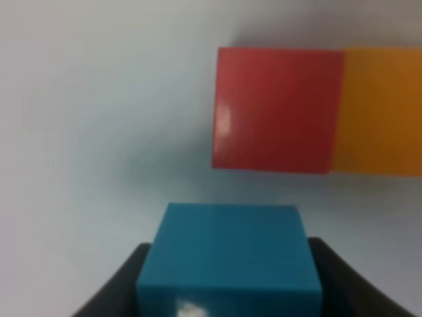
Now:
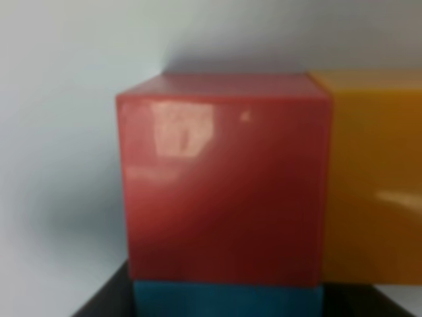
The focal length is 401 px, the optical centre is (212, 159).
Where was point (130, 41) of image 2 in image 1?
[178, 60]
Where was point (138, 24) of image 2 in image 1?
[182, 49]
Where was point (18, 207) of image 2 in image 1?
[110, 177]
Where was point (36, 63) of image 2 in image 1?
[120, 80]
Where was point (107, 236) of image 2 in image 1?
[169, 192]
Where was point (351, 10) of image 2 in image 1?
[313, 25]
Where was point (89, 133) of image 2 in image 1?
[155, 122]
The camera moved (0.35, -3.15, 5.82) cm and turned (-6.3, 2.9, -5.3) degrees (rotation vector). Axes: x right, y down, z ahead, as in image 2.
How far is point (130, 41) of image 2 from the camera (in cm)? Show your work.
Same point in image 1: (178, 60)
Lens distortion: small
Without the rotation = (178, 60) rotated by (6.3, -2.9, 5.3) degrees = (168, 7)
Disparity in x = 168 - 130 = 38 px
Pixels from centre = 168 - 212 = -44 px
Depth = (focal length * move right - pixels from centre * move ahead) / disparity = (401 * 0.35 - (-44) * 5.82) / 38 = (140.35 - (-256.08)) / 38 = 396.43 / 38 = 10.4 cm
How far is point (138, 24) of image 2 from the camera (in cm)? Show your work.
Same point in image 1: (182, 49)
Lens distortion: small
Without the rotation = (182, 49) rotated by (6.3, -2.9, 5.3) degrees = (173, -4)
Disparity in x = 173 - 138 = 35 px
Pixels from centre = 173 - 212 = -39 px
Depth = (focal length * move right - pixels from centre * move ahead) / disparity = (401 * 0.35 - (-39) * 5.82) / 35 = (140.35 - (-226.98)) / 35 = 367.33 / 35 = 10.5 cm
